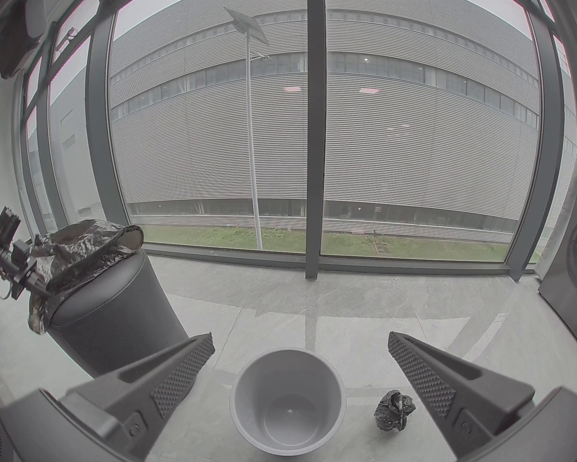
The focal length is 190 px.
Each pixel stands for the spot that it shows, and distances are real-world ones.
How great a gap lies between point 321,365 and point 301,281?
58.2 centimetres

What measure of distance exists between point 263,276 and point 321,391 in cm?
66.2

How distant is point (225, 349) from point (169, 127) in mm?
1205

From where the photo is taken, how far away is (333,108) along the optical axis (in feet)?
2.618

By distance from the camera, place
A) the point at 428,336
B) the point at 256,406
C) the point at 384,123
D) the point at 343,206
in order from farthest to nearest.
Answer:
the point at 343,206
the point at 384,123
the point at 428,336
the point at 256,406

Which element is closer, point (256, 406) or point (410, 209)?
point (256, 406)

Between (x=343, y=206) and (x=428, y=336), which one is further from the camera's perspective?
(x=343, y=206)

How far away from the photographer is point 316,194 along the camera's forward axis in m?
0.800

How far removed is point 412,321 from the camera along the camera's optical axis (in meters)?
0.663

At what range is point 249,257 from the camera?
111.4 cm

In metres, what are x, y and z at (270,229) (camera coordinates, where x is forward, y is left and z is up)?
(1.135, 0.108, 0.008)

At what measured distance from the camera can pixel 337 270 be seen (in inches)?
40.30

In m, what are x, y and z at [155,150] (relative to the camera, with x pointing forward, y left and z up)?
(1.010, 0.858, 0.526)

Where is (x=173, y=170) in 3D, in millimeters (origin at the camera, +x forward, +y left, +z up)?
(1059, 730, 385)

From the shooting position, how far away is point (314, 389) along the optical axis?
408mm

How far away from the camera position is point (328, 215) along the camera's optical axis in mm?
1051

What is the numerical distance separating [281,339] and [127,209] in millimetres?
1536

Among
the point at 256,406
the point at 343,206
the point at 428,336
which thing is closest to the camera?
the point at 256,406

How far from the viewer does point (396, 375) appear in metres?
0.470

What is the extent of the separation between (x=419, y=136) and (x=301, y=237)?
0.863 metres

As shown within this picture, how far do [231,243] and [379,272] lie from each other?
3.111 feet

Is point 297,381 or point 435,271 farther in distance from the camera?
point 435,271

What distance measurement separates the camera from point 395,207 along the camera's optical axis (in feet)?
3.161
